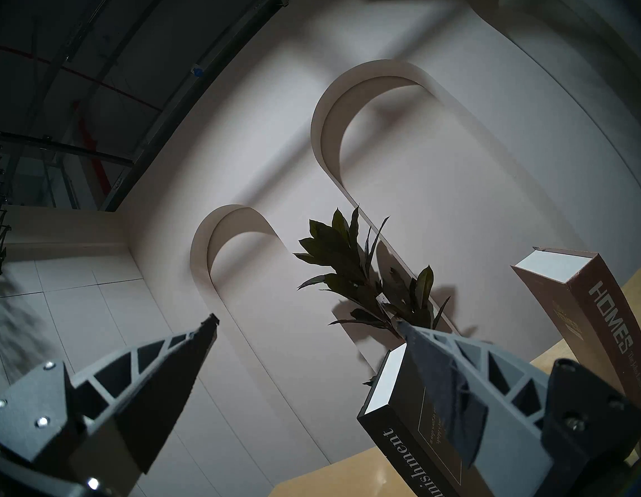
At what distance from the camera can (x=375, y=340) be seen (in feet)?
5.005

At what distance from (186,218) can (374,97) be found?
1589 mm

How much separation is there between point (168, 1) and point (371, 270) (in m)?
3.602

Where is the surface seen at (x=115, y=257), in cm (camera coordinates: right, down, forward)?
(-166.5, 6.6, 201.9)

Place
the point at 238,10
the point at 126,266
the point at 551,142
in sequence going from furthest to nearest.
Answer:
1. the point at 238,10
2. the point at 126,266
3. the point at 551,142

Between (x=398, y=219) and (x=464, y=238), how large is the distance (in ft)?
1.306

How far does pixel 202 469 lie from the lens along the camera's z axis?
148.6 cm

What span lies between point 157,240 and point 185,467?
1662mm

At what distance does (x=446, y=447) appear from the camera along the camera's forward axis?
25.1 centimetres

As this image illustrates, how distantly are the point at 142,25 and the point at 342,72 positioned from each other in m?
2.744

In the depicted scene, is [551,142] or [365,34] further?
[365,34]

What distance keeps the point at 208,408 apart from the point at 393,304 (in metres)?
1.558

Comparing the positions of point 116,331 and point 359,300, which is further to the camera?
point 116,331

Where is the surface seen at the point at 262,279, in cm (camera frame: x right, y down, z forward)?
(-43.1, 23.0, 199.4)

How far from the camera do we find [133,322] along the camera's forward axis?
1.810 m

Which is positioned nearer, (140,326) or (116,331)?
(116,331)

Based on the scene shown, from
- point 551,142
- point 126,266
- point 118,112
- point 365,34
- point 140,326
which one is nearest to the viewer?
point 551,142

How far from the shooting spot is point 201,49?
312.5 cm

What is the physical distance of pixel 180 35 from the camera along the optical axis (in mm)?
2824

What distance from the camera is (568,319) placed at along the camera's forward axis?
0.811ft

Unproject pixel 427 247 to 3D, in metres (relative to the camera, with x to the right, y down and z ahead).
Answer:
(0.640, -0.005, 1.612)

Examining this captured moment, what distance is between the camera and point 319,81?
1.631 metres

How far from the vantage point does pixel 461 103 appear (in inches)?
53.38
